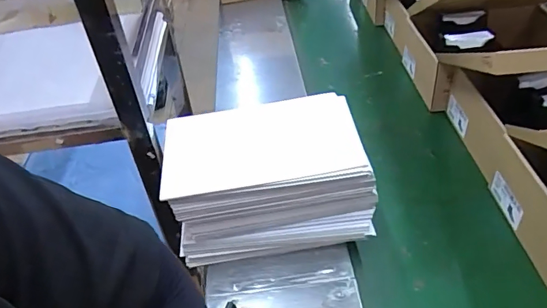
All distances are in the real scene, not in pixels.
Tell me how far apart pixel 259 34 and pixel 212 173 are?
0.813m

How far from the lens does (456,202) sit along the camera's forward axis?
802 mm

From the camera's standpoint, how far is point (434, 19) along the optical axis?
1.073 meters

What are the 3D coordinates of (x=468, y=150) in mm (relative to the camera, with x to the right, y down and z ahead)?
(401, -7, 888)

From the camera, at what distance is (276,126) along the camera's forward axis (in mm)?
779

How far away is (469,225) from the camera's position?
75.6cm

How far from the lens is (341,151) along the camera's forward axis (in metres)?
0.788

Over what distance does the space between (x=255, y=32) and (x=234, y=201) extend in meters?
1.002

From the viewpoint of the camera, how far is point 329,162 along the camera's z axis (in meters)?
0.808

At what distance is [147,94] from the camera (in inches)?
27.19

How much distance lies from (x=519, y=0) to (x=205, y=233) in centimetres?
89.4

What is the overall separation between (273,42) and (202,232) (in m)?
0.987

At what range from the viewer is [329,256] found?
701mm

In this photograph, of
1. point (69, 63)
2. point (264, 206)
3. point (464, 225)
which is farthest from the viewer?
point (69, 63)

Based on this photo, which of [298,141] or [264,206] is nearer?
[264,206]

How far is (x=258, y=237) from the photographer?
68.8cm

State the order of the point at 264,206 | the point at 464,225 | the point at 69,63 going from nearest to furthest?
the point at 264,206
the point at 464,225
the point at 69,63

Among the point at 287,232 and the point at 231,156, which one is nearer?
the point at 287,232

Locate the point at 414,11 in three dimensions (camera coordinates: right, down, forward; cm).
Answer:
(35.7, -36.1, 109.0)

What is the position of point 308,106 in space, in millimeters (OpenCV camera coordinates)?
(62, -82, 754)

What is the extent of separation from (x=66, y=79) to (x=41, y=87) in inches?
2.64

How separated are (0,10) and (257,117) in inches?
27.06

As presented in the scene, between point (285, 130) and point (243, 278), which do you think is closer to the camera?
point (243, 278)
